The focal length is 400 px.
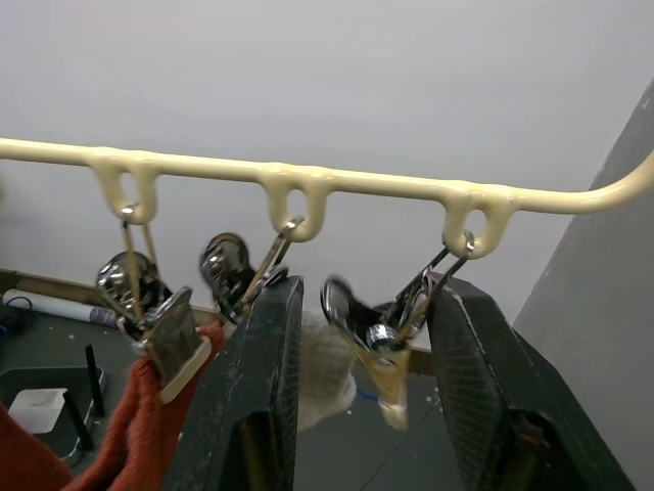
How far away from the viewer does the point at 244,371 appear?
0.215ft

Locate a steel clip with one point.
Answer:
(380, 342)

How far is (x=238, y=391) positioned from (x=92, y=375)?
0.95 metres

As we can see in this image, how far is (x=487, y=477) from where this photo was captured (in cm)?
6.7

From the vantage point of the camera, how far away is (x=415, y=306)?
0.298ft

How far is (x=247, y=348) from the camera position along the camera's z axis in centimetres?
7.1

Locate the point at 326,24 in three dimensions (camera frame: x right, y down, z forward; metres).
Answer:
(-0.002, -0.386, 0.696)

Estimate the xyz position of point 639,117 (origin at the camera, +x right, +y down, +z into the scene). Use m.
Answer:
(0.534, -0.217, 0.674)

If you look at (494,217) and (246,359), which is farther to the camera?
(494,217)

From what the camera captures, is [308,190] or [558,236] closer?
[308,190]

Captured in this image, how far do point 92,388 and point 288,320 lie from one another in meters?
0.96

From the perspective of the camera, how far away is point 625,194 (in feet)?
0.33

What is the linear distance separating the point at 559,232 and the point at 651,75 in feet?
1.09

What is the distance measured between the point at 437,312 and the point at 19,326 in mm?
1283

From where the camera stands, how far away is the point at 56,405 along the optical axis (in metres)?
0.85

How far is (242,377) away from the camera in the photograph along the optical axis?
0.06 m

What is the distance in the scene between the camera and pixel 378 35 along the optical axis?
696 millimetres
